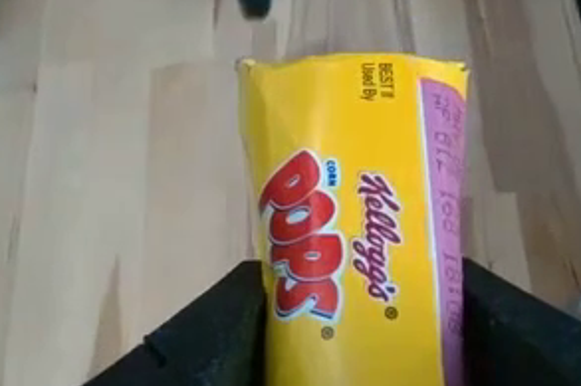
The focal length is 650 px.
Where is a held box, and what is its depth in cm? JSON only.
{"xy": [353, 278], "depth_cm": 8.4}
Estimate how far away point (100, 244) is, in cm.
40.2
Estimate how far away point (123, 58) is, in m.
0.446
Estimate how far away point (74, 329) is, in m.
0.387
